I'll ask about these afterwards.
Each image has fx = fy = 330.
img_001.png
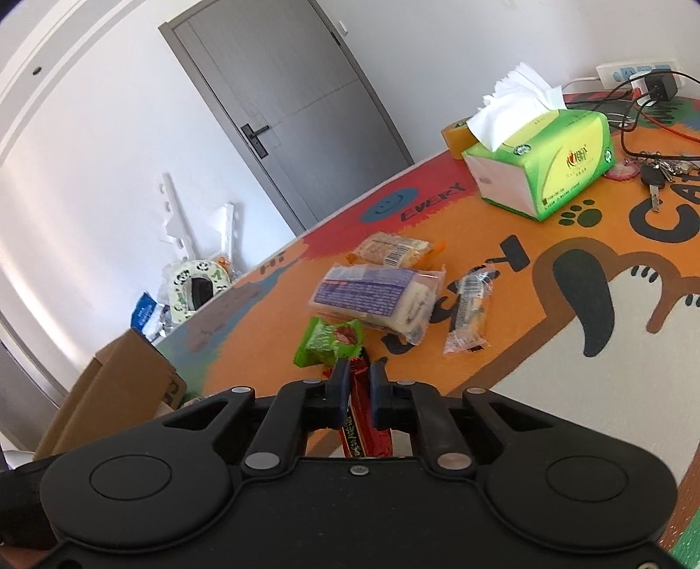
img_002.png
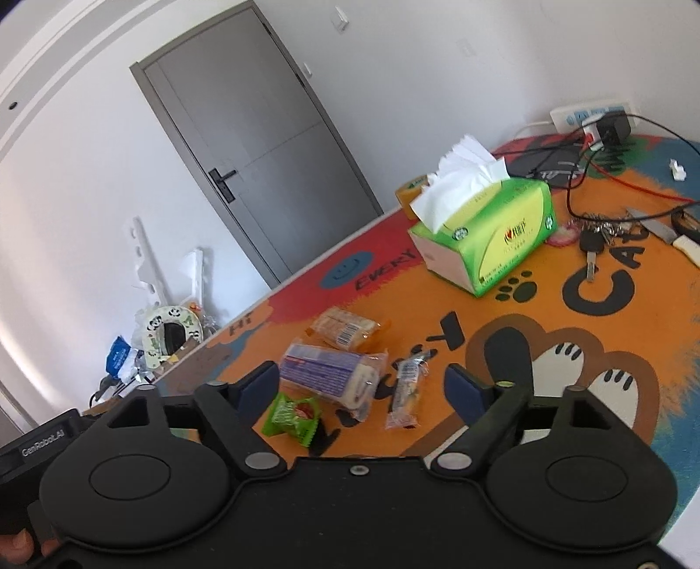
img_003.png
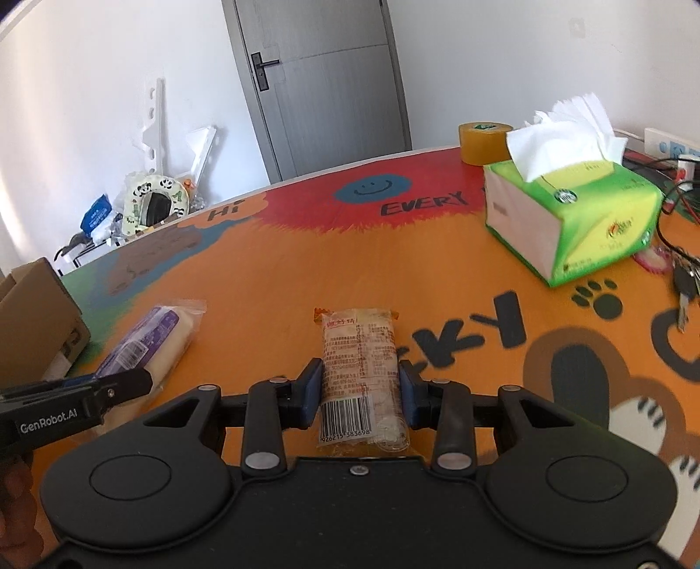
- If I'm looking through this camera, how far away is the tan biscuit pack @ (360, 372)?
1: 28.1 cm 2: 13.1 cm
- 2: 13.1 cm
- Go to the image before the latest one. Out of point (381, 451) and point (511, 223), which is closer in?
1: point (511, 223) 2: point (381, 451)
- 2: point (381, 451)
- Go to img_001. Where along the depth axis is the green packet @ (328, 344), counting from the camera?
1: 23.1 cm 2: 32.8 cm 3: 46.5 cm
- 1: 23.1 cm
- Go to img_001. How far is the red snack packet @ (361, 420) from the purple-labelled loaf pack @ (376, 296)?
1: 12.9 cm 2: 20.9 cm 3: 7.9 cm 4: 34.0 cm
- 1: 12.9 cm
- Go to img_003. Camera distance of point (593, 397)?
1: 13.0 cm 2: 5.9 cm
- 1: 13.0 cm
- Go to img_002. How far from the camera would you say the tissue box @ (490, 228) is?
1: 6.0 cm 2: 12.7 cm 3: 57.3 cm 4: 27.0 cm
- 4: 27.0 cm
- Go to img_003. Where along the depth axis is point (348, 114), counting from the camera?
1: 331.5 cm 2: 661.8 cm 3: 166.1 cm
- 3: 166.1 cm
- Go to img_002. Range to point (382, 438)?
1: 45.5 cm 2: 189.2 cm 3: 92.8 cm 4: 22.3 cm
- 4: 22.3 cm
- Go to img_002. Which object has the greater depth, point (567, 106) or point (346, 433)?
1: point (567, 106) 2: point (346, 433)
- 1: point (567, 106)
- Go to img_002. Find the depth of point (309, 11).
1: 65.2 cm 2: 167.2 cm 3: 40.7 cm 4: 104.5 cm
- 4: 104.5 cm
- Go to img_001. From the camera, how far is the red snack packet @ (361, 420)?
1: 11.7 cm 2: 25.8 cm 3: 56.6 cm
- 1: 11.7 cm
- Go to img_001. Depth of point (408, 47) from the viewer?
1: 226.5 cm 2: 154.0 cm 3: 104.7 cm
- 3: 104.7 cm
